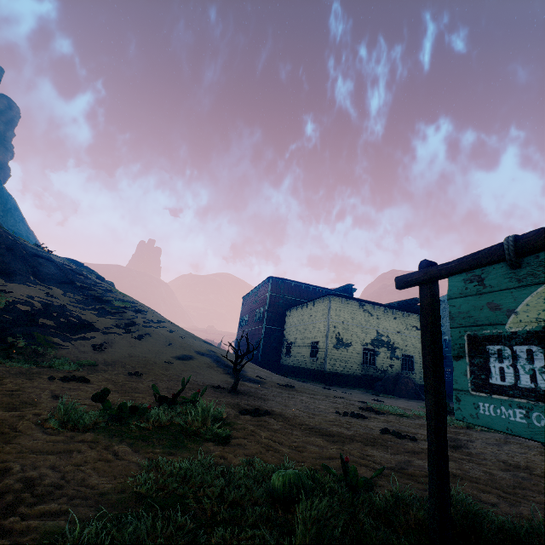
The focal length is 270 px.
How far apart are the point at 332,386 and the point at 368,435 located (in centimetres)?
1698

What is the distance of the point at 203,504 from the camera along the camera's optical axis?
79.4 inches

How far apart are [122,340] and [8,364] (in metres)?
6.63

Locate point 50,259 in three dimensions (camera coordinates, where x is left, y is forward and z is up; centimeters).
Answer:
(1595, 1959, 95)

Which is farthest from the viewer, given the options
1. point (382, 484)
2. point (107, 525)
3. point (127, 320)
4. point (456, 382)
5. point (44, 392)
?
point (127, 320)

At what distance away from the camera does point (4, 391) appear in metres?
4.86

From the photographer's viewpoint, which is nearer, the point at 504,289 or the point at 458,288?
the point at 504,289

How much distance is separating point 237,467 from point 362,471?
5.26 feet

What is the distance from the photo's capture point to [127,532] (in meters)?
1.54

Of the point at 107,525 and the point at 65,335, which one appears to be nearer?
the point at 107,525

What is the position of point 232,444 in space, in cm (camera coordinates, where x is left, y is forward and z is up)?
(55, 377, -238)

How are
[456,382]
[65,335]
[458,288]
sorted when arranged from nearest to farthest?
1. [456,382]
2. [458,288]
3. [65,335]

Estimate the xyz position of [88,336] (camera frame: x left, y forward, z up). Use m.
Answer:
(8.96, 13.30, -3.14)

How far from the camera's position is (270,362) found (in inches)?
1238

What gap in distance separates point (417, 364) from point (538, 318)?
26.3 m

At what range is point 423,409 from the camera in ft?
40.4

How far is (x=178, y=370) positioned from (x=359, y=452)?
9375 millimetres

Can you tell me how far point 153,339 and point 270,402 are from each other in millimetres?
10491

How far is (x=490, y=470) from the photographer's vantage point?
13.8 feet

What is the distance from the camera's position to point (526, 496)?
3293 millimetres

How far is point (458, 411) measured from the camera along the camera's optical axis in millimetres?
2037

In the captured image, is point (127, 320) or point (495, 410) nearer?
point (495, 410)

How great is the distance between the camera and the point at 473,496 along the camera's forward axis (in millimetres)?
3131
